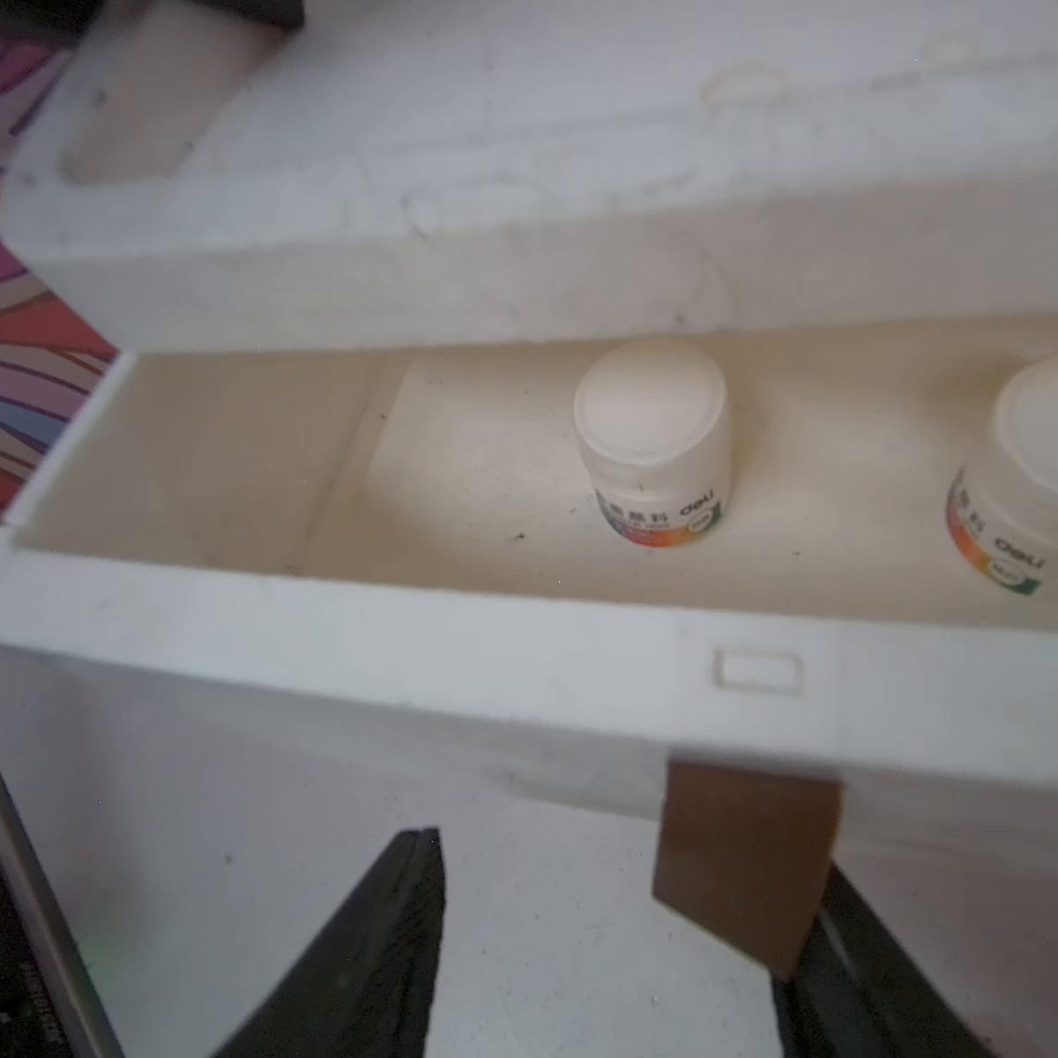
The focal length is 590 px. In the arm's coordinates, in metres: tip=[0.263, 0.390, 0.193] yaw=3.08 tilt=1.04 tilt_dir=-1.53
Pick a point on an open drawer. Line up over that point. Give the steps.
Open drawer: pixel (436, 659)
Spot straight below the gripper: (695, 910)
Offset right in the image ~ -0.020 m
Offset up in the image ~ 0.021 m
Image right, in the arm's axes = (cos(yaw), sin(yaw)) = (cos(3.08), sin(3.08)) = (-0.998, 0.062)
Image up, in the arm's axes = (-sin(yaw), cos(yaw)) = (-0.062, -0.998)
Move = offset right * image right + offset up * image up = -0.020 * (-0.998, 0.062) + 0.021 * (-0.062, -0.998) = (0.019, -0.022) m
Goal = tip + move = (0.263, 0.390) + (0.019, -0.022) = (0.282, 0.368) m
Length of the move = sqrt(0.019**2 + (-0.022)**2) = 0.029 m
Already lined up (within 0.02 m)? 0.029 >= 0.02, so no
